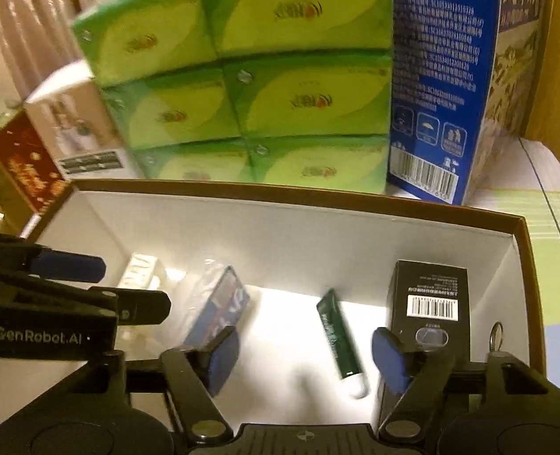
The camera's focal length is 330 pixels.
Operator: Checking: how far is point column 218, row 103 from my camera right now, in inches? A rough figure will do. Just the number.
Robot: 11
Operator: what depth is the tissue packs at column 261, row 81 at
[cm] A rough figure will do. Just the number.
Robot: 25
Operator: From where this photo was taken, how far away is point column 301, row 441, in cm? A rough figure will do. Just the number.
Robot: 5
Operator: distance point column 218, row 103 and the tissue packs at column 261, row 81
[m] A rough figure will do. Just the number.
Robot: 0.05
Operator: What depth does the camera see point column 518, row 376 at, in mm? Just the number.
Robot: 64
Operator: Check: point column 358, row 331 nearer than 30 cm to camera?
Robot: yes
